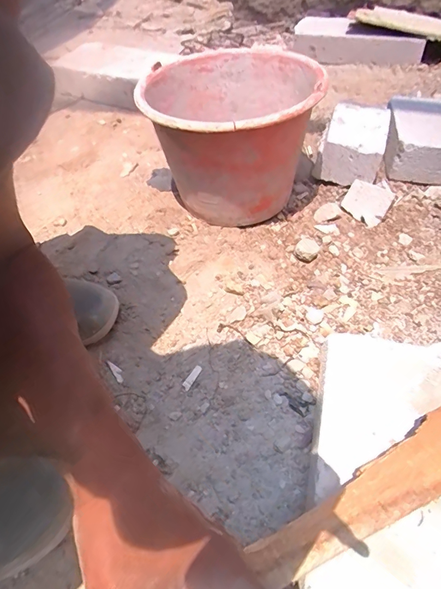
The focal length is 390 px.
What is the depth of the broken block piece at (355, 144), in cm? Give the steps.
Edges: (364, 106), (341, 185)
Real size: about 16.0 cm
Apparent size = sqrt((364 - 341)^2 + (185 - 106)^2) = 82 px
Depth = focal length * real size / apparent size = 390 * 16.0 / 82 = 76.1 cm
